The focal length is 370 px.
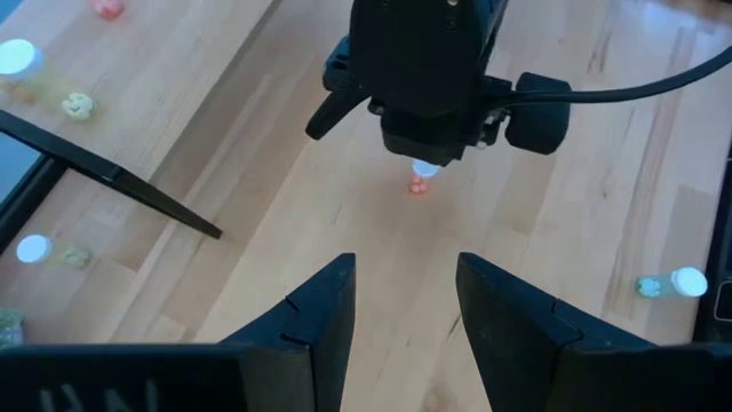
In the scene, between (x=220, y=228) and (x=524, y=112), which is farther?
(x=220, y=228)

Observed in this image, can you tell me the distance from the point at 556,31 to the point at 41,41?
0.576 metres

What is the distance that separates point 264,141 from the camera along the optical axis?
0.449m

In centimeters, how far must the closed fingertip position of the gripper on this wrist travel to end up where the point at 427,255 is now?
30.7

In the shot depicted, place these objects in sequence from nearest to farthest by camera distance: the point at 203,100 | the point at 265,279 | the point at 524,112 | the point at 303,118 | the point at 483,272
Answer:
the point at 483,272 → the point at 524,112 → the point at 203,100 → the point at 265,279 → the point at 303,118

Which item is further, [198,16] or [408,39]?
[198,16]

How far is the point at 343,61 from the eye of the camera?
0.932 feet

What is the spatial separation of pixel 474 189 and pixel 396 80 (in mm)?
279

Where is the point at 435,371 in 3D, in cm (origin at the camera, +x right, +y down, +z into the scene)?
(6.7, 16.4, 37.4)

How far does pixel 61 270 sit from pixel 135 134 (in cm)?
23.6

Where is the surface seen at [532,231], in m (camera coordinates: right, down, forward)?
(0.185, 0.025, 0.419)

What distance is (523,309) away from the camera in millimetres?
72

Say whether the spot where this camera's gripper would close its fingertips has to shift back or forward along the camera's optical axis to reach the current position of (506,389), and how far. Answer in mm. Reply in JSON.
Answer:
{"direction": "back", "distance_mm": 39}

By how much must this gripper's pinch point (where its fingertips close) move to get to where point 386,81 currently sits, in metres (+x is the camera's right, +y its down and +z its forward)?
(-0.002, -0.082, 0.073)

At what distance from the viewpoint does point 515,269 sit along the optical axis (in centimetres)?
40.6

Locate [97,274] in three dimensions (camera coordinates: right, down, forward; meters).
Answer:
(-0.299, 0.071, 0.403)

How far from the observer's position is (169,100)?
293 mm

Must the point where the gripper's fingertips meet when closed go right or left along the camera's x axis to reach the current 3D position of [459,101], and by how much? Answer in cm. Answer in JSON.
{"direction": "right", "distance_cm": 3.3}

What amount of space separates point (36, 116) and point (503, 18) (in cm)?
53.4

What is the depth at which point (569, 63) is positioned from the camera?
488mm

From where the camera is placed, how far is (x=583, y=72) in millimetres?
484

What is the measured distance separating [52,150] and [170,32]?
134mm

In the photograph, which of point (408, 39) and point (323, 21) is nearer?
point (408, 39)

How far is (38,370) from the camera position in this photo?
0.035m

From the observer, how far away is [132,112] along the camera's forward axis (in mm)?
289

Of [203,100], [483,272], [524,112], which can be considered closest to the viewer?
[483,272]

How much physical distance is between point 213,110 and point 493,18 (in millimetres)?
398
